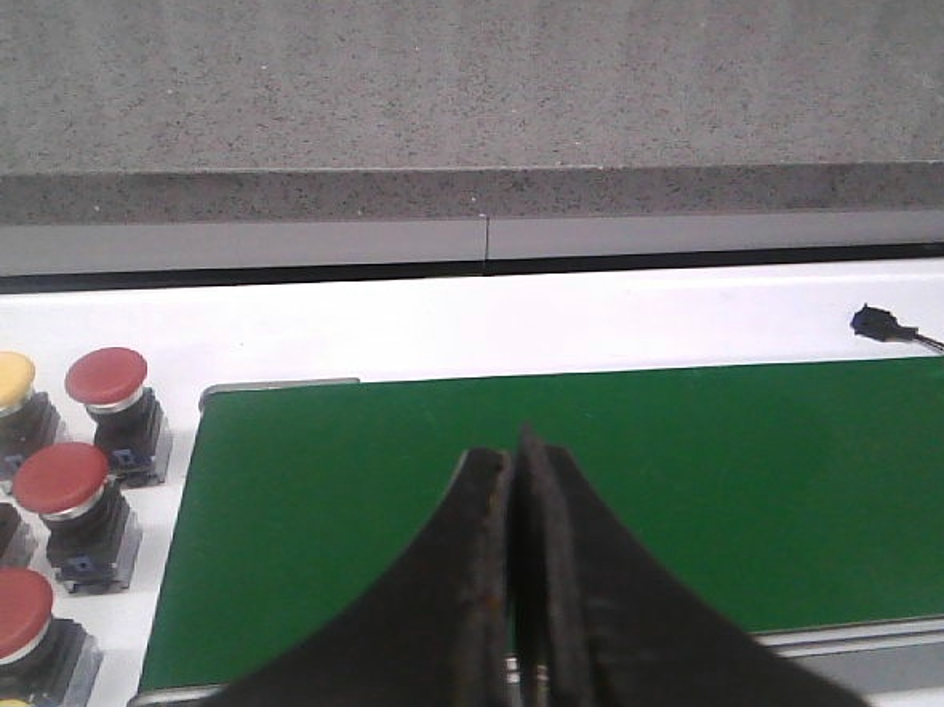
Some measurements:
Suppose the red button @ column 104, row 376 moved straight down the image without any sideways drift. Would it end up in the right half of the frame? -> no
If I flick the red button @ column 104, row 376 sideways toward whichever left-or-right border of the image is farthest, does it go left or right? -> right
